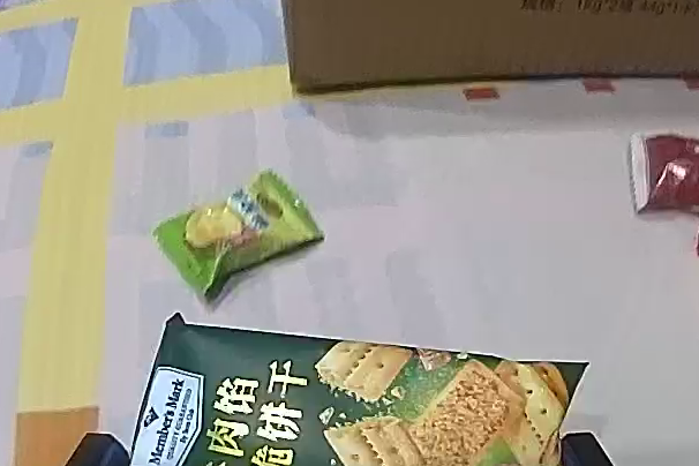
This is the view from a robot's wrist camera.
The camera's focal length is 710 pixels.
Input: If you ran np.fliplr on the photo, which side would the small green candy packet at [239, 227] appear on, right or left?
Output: right
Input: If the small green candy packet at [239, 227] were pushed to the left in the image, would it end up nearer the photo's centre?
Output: no
